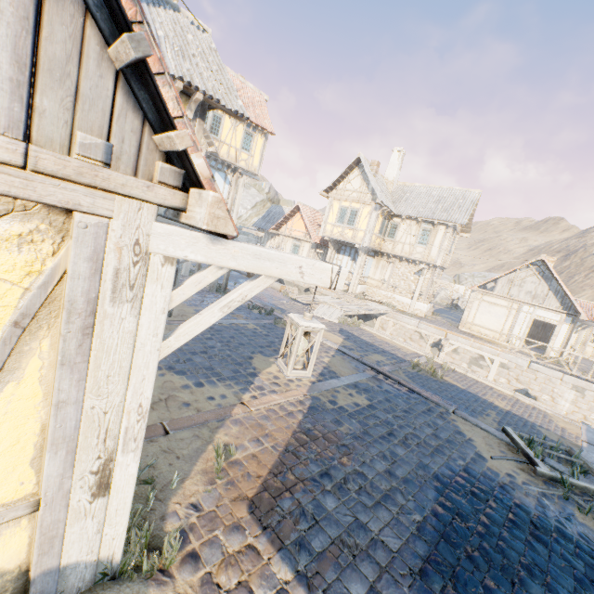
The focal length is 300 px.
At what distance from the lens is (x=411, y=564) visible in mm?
3215

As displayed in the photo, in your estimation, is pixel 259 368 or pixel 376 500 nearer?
pixel 376 500

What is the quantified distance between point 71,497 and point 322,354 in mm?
7280

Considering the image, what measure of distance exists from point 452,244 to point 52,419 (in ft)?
85.3

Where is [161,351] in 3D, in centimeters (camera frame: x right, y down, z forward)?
(-97, 39, 213)

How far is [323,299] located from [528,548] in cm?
1352

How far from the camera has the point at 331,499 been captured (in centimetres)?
378

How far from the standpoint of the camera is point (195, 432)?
4309 millimetres

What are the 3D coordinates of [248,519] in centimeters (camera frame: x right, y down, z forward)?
(-53, 242, 324)

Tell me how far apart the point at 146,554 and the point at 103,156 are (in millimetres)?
3072

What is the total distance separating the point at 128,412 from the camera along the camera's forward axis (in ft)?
6.92

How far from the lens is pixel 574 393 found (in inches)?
602

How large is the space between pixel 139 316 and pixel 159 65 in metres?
1.41

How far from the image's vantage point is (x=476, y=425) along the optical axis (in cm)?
686

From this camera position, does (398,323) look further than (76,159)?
Yes

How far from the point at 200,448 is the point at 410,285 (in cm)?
2204

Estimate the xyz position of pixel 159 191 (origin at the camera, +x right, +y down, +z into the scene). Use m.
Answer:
(-0.83, -0.63, 1.79)

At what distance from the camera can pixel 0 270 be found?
144 centimetres

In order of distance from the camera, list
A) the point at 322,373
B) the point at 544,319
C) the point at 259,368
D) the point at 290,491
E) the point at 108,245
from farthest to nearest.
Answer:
the point at 544,319
the point at 322,373
the point at 259,368
the point at 290,491
the point at 108,245

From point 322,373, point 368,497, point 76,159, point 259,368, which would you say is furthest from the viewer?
point 322,373

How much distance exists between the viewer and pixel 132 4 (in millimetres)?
1316

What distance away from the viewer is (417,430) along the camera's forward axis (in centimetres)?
602

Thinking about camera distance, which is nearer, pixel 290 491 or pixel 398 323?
pixel 290 491
